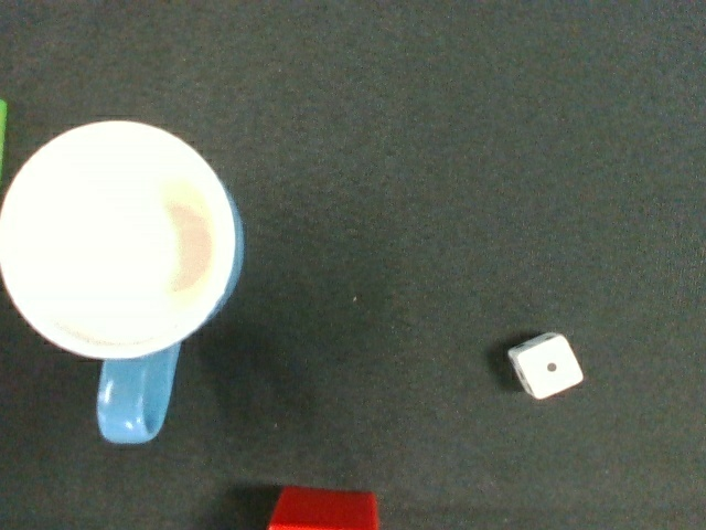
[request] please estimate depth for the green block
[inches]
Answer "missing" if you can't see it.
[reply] 9.1 inches
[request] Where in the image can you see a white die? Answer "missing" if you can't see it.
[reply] (x=546, y=366)
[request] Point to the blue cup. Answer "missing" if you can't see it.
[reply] (x=111, y=244)
